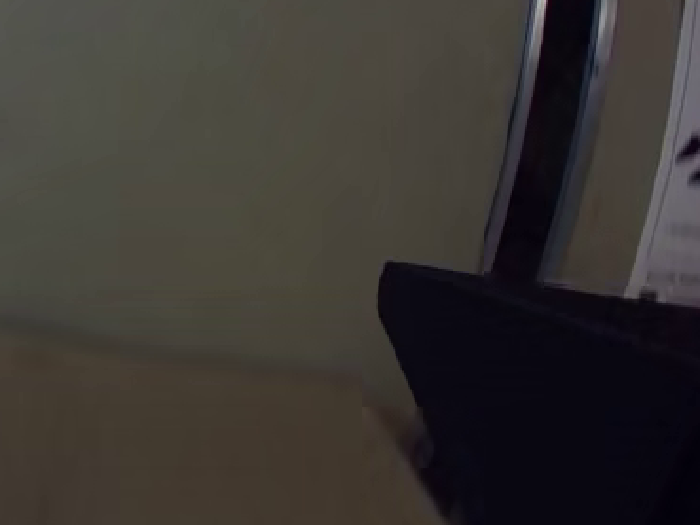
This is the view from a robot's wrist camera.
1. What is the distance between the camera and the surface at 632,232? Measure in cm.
72.6
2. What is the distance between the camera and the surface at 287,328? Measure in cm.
64.0
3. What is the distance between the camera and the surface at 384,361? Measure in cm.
68.4
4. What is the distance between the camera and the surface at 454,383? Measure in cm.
9.6
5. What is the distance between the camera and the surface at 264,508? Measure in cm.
42.5
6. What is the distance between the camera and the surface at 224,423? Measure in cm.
51.8
